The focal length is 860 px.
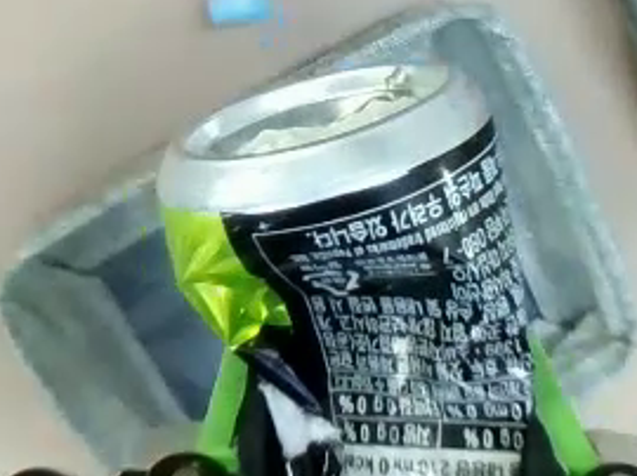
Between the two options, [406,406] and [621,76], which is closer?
[406,406]

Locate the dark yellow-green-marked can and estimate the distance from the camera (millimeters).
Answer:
(373,338), 120 millimeters

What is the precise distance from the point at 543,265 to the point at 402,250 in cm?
39.1

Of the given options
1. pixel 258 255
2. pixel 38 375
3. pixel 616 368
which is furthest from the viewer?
pixel 616 368

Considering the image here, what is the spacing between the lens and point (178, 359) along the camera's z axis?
486 millimetres

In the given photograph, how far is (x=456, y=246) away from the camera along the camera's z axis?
117 millimetres

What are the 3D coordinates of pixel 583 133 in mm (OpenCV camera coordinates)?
(155, -60, 481)

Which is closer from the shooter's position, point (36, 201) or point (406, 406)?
point (406, 406)

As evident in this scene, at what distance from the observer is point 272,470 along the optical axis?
0.424 feet

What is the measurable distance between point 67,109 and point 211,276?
367mm

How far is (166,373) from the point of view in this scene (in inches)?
19.14

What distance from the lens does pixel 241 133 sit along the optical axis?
0.125 metres

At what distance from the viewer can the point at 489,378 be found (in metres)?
0.121

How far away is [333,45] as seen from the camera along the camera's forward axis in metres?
0.460

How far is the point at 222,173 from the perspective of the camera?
117 millimetres

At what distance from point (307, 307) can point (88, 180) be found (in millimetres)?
373

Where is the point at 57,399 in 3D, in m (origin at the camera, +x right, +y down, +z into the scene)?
(-0.129, 0.081, 0.408)

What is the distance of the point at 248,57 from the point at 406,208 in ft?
1.187
